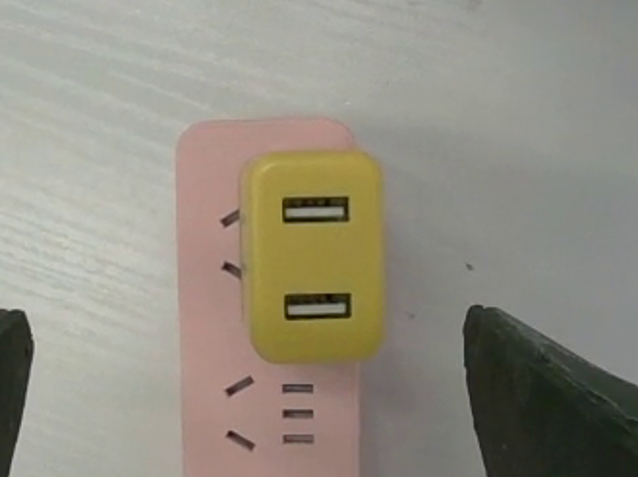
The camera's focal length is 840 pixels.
Measured along its longest side, the yellow plug at pixel 308,211 is about 4 cm.
In this image, the depth of the pink power strip at pixel 269,414 is roughly 20 cm.
In camera coordinates, the yellow plug at pixel 308,211 has a depth of 15 cm.
The real-world distance between the yellow plug at pixel 308,211 and the pink power strip at pixel 269,414 is approximately 7 cm.
